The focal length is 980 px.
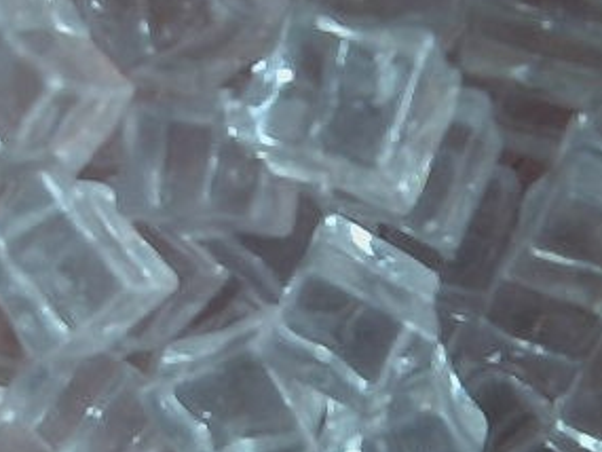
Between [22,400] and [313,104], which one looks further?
[22,400]

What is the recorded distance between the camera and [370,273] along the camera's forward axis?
0.519ft

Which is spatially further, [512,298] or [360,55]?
[512,298]

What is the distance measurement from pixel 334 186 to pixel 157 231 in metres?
0.030

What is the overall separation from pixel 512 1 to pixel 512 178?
27 mm

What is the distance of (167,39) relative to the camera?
0.478 ft

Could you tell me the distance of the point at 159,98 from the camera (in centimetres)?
14.9

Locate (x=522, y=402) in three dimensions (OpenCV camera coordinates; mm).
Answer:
(38, 30, 171)

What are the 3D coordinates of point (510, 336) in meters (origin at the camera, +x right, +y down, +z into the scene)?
(0.035, 0.019, 0.167)

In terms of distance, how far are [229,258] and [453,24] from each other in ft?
0.165

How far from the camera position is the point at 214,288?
161mm

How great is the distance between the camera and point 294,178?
5.95 inches

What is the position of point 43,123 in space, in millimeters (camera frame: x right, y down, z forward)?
(-38, -15, 144)

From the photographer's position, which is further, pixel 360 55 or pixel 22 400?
pixel 22 400

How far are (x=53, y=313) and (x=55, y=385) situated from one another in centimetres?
2.2

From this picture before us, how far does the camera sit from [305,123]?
0.145 meters

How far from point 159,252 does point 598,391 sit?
0.077 metres

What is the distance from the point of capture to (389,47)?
14.1cm

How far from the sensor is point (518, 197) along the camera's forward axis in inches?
6.16

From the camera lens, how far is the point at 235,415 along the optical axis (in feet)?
0.533
